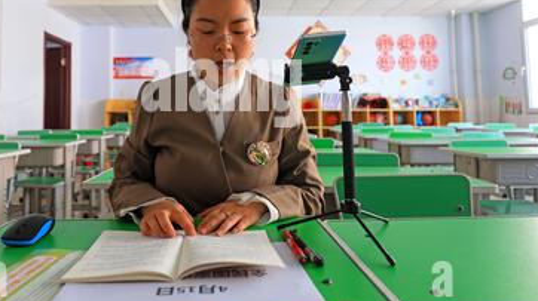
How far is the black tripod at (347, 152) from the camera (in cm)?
68.4
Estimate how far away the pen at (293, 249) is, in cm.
61.1
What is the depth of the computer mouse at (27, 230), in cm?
69.6
